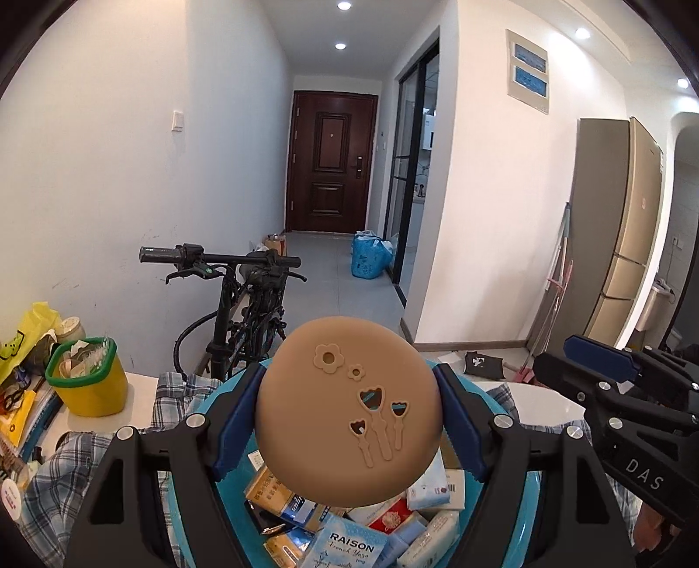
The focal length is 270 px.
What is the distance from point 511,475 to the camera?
49mm

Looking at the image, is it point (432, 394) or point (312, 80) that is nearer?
point (432, 394)

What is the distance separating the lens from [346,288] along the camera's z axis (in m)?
2.44

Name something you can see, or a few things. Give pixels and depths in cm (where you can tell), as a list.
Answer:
- black bicycle (245, 297)
- yellow bag (26, 331)
- pack printed RAISON (349, 545)
- dark brown door (331, 161): 351.7 cm
- checked cloth (171, 388): 31.3 cm

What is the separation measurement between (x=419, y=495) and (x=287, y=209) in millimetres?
4036

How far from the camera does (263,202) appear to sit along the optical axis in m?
2.51

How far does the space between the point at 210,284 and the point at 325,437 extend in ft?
5.20

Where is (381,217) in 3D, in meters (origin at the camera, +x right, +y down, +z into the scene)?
(0.384, -0.940, 3.137)

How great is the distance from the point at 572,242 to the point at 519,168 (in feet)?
2.02

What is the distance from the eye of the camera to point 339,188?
146.36 inches

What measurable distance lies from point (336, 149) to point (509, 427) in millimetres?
3988

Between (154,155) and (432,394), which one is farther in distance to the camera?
(154,155)

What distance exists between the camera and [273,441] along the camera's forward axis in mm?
85

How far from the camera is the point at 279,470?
0.267 ft

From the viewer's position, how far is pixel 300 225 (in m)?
3.94

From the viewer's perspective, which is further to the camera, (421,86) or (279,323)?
(421,86)

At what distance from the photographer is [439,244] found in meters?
1.37

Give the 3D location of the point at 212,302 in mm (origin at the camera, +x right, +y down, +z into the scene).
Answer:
(-825, 41, 1476)
